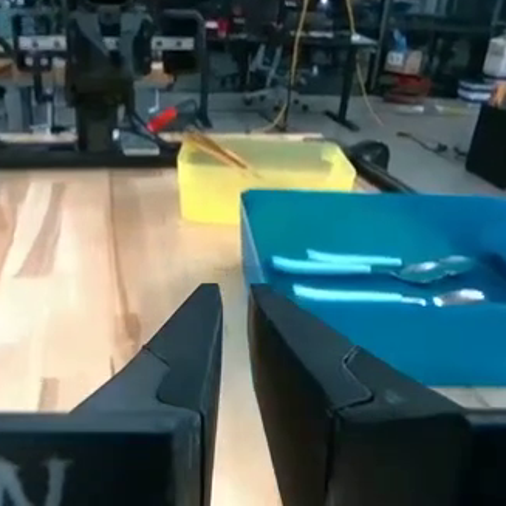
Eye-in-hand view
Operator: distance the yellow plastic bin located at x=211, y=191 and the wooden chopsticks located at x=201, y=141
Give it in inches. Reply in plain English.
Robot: Roughly 3.7 inches.
